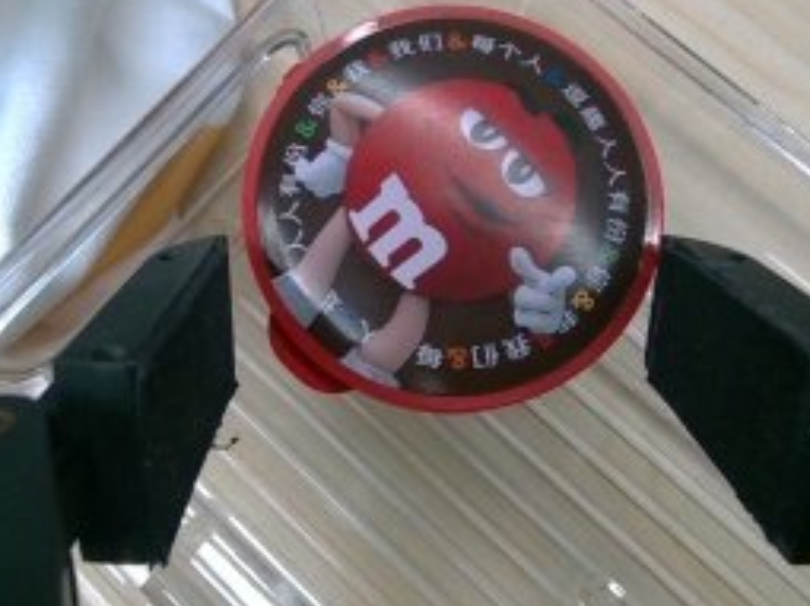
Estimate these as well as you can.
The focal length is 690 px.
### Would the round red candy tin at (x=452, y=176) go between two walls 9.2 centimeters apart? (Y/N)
Y

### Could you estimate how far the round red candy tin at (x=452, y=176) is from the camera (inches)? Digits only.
3.3

